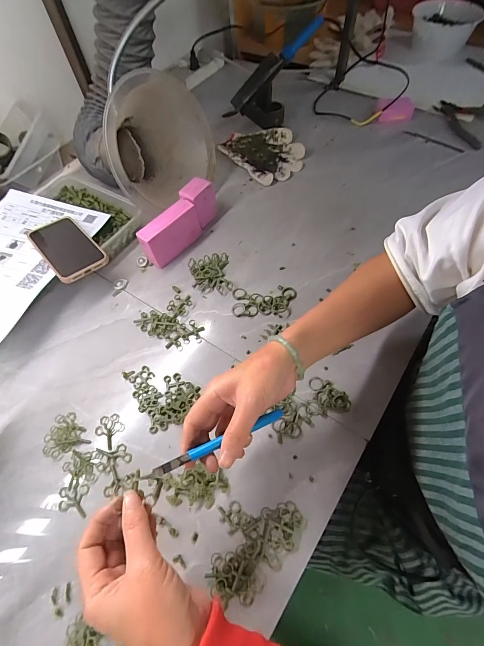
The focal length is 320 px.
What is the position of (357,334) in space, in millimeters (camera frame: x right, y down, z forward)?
(138, 14, 377)

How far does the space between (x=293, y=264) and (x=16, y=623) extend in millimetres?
568

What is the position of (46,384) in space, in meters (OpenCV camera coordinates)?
(-0.285, 0.091, 0.477)

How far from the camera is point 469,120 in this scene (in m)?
0.71

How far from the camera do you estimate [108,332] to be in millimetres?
516

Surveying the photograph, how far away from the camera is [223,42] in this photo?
3.052 ft

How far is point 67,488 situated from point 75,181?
0.57 meters

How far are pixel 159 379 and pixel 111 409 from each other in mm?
74

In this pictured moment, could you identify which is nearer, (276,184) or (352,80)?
(276,184)

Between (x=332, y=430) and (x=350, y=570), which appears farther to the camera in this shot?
(x=350, y=570)

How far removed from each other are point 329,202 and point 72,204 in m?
0.50

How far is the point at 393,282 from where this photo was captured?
379 mm

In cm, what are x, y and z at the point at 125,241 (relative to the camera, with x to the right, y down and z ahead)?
(-21.5, -15.0, 60.5)

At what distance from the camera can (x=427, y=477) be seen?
1.162ft

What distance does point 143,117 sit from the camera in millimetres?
586

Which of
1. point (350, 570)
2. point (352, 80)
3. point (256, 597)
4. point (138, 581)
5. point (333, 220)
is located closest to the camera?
point (138, 581)

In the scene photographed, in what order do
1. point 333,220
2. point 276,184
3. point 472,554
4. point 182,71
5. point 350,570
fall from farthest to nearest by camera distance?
point 182,71 > point 276,184 > point 333,220 > point 350,570 > point 472,554

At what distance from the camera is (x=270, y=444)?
1.317 ft

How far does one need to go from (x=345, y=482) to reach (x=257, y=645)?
0.18 meters

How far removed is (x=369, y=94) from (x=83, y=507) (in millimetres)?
1051

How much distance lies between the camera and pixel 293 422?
1.345 feet

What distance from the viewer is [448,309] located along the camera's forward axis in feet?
1.03

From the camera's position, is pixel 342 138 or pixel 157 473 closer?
pixel 157 473
